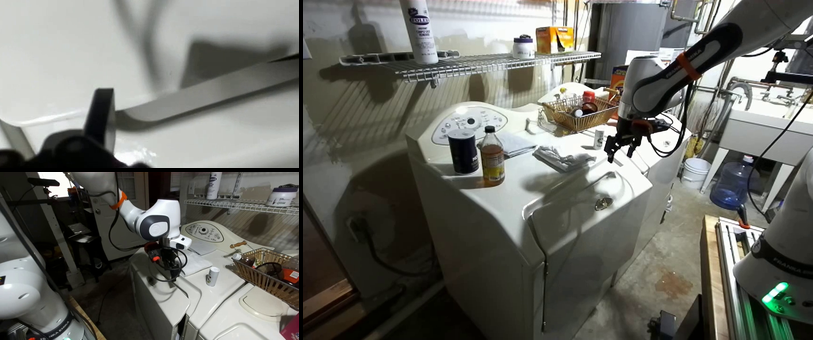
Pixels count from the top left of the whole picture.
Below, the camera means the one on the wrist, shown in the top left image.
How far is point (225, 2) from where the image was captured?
0.785 ft

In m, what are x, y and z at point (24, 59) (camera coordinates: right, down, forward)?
(-0.076, -0.016, 0.256)

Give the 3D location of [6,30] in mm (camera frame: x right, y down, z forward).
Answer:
(-88, -33, 255)

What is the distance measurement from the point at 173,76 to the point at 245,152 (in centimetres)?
7.6

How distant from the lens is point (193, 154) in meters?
0.286

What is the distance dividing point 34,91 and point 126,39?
0.066 m

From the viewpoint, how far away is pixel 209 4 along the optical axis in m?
0.240

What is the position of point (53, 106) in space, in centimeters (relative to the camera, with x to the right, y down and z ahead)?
(-5.9, 1.4, 25.9)

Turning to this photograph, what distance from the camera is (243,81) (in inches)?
11.57

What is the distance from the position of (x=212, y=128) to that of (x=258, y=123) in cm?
3.0

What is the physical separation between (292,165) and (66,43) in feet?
0.528

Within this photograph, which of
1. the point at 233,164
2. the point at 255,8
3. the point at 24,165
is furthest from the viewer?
the point at 233,164

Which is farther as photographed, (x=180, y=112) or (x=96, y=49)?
(x=180, y=112)

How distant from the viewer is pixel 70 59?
25.3 cm

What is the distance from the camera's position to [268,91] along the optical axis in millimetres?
284

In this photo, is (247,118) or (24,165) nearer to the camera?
(24,165)

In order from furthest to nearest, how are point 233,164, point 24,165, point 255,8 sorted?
point 233,164
point 255,8
point 24,165

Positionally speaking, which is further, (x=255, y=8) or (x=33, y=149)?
(x=33, y=149)

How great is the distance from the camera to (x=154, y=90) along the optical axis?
25.1 cm

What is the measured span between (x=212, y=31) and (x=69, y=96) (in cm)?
9.4

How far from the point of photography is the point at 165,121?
298 mm

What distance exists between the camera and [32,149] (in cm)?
29.4

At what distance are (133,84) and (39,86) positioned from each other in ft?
0.192
